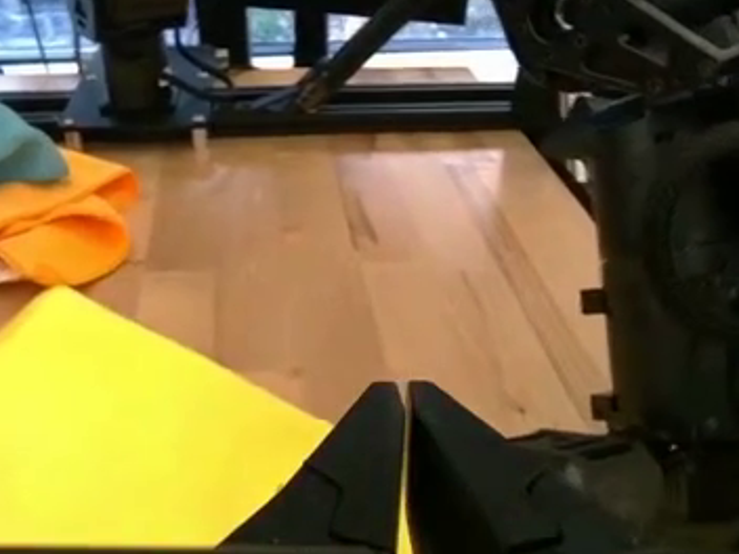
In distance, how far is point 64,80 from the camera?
0.667 m

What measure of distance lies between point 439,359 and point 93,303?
0.209m

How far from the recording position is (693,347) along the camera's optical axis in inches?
8.36

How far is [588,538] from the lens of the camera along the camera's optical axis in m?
0.060

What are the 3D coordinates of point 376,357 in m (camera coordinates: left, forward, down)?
(-0.004, 0.386, 0.046)

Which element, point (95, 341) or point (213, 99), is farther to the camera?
point (213, 99)

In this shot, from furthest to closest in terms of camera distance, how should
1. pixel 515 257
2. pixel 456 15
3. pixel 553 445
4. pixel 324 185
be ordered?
pixel 456 15, pixel 324 185, pixel 515 257, pixel 553 445

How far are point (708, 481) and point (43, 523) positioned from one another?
10.30 inches

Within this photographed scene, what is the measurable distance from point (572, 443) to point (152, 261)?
317 mm

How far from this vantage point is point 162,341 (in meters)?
0.383

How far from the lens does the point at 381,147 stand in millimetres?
615

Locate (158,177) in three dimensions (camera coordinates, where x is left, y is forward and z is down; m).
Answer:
(0.171, 0.546, -0.080)

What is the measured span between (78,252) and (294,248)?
0.464ft

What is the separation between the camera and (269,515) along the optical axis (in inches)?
2.48

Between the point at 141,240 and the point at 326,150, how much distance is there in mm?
201

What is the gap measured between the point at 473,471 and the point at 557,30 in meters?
0.194

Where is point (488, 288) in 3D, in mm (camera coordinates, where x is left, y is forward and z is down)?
(-77, 447, 8)

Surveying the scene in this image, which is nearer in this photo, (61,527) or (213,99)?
(61,527)

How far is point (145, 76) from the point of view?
1.895 ft

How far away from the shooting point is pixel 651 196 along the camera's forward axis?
0.212 meters

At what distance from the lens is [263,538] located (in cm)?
5.9

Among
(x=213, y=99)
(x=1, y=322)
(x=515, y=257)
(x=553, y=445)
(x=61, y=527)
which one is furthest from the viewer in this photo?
(x=213, y=99)

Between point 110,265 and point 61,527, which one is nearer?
point 61,527
